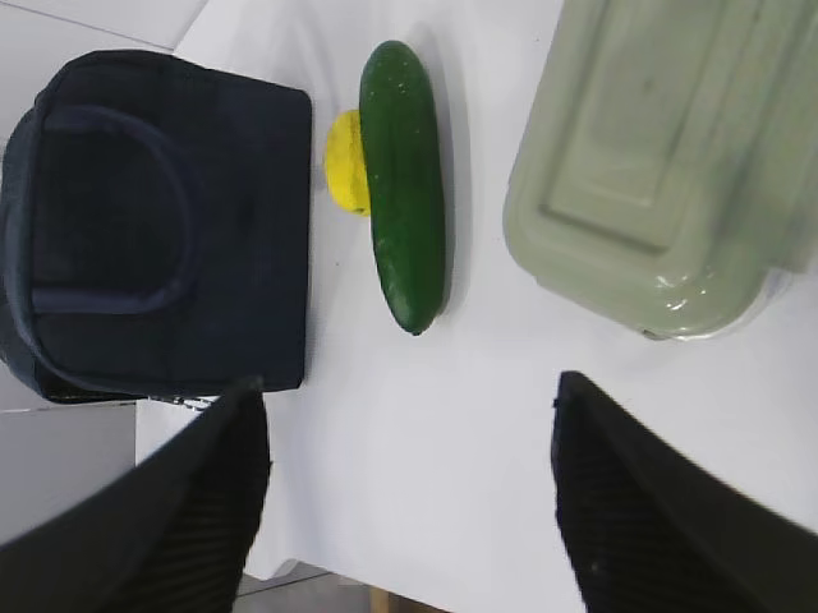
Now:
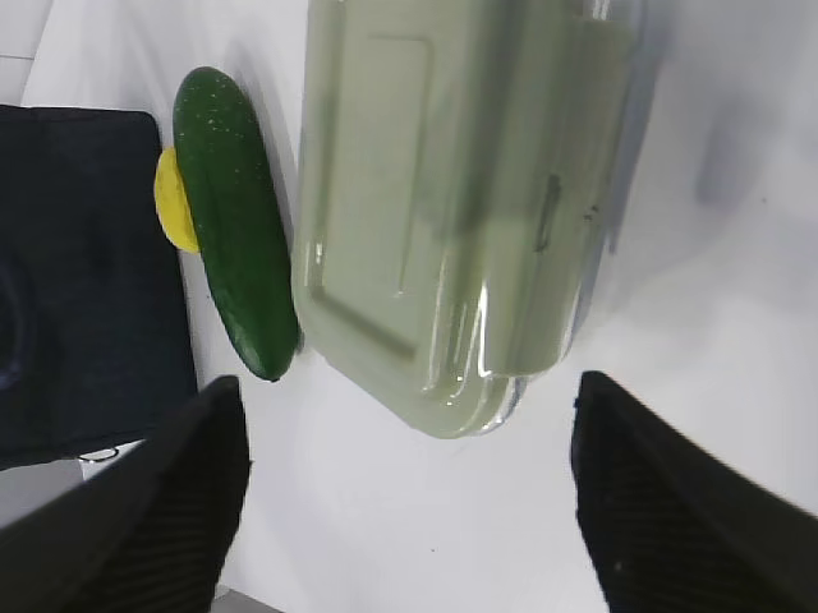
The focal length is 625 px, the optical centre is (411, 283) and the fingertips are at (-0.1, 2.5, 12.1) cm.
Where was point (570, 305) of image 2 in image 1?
out of view
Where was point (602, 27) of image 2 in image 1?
out of view
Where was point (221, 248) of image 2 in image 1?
[393, 199]
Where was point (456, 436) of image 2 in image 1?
[698, 332]
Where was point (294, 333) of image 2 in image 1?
[439, 294]
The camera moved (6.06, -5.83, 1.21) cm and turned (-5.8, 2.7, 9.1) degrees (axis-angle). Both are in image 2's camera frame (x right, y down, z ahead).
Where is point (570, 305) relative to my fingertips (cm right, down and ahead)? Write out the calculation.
Same point in image 1: out of view, so can't triangulate
Depth by eye ≈ 16.9 cm
Right of the camera = (x - centre x) * depth / focal length = (570 - 411) * 16.9 / 625 = 4.3 cm
Down from the camera = (y - centre y) * depth / focal length = (305 - 283) * 16.9 / 625 = 0.6 cm
Offset = (right, down, depth) - fingertips = (4.3, 0.6, 16.9) - (-0.1, 2.5, 12.1) = (4.4, -1.9, 4.8) cm
Would closing now pinch that exact spot? no
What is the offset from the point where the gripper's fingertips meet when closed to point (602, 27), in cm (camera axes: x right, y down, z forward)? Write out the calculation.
Same point in image 1: out of view, so can't triangulate
Depth by eye ≈ 13.9 cm
Right of the camera = (x - centre x) * depth / focal length = (602 - 411) * 13.9 / 625 = 4.2 cm
Down from the camera = (y - centre y) * depth / focal length = (27 - 283) * 13.9 / 625 = -5.7 cm
Offset = (right, down, depth) - fingertips = (4.2, -5.7, 13.9) - (-0.1, 2.5, 12.1) = (4.3, -8.2, 1.8) cm
Would closing now pinch that exact spot? no
